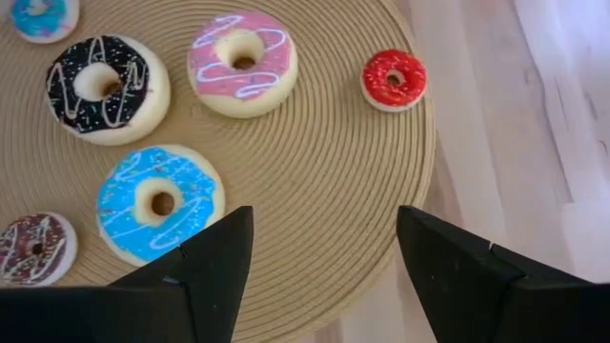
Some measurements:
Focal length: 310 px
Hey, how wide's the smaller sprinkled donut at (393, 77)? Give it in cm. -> approx. 4.7 centimetres
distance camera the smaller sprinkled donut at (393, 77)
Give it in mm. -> approx. 231 millimetres
